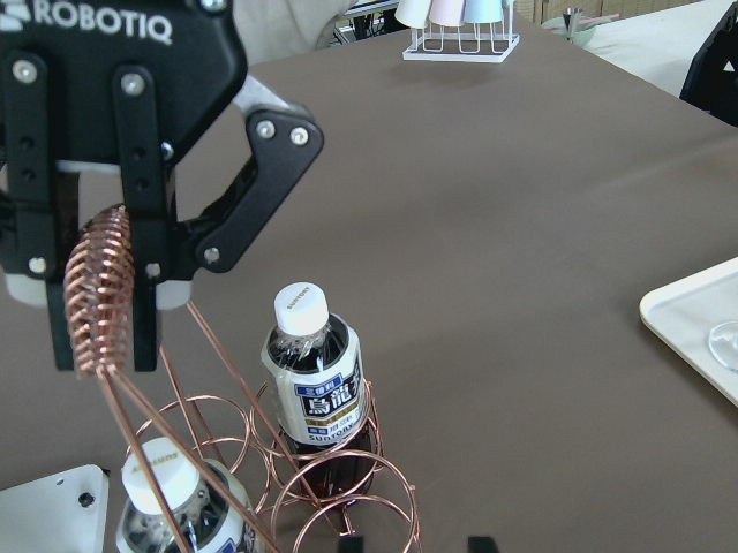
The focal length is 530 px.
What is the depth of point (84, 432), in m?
0.530
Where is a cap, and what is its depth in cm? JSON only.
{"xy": [301, 308], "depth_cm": 30.6}
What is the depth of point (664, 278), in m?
0.575
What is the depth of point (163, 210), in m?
0.163
